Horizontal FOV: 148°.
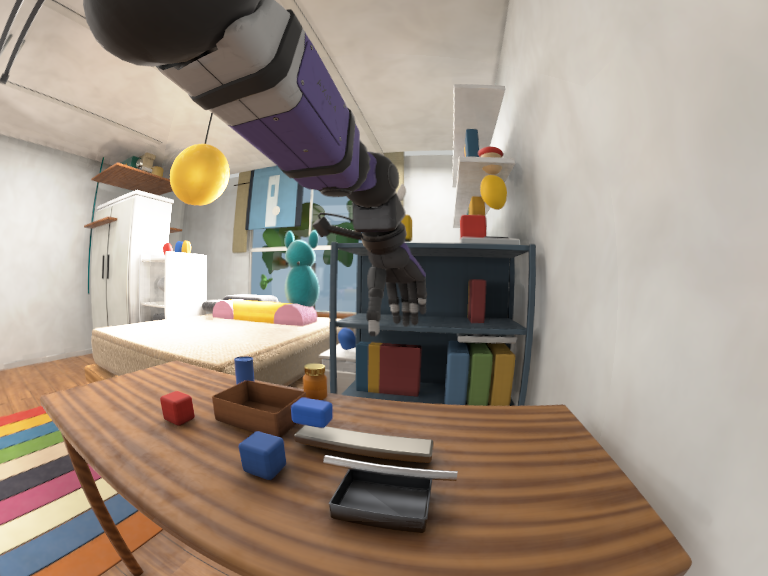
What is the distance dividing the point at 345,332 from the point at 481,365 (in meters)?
0.97

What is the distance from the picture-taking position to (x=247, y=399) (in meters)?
0.68

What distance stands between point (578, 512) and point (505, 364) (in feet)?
3.38

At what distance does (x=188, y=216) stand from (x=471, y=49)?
4.98 metres

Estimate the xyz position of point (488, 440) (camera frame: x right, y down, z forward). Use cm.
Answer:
(21.5, 31.4, 53.3)

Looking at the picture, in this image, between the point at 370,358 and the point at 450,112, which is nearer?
the point at 370,358

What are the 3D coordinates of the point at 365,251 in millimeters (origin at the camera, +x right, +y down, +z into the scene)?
(-94, -186, 1505)

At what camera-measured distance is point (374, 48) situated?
1606 mm

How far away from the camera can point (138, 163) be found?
2614mm

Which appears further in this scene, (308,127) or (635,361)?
(635,361)

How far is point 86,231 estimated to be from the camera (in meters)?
2.53

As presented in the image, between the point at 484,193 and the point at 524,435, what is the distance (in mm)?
1118

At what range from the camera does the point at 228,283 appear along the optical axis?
13.732 ft

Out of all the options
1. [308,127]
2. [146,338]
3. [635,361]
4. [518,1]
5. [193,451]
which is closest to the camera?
[308,127]

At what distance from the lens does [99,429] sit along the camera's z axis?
37.2 cm

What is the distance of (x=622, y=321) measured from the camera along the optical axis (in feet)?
1.80

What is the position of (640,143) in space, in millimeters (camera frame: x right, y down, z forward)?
(551, -311, 416)

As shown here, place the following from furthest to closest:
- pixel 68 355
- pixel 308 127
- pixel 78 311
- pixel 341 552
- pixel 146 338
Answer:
pixel 78 311 → pixel 68 355 → pixel 146 338 → pixel 341 552 → pixel 308 127

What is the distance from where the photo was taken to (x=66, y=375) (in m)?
1.76

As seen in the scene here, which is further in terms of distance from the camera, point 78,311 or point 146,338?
point 78,311

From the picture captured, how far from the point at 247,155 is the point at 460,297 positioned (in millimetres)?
3351

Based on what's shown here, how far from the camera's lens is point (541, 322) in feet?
3.93

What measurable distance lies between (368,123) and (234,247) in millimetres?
2681
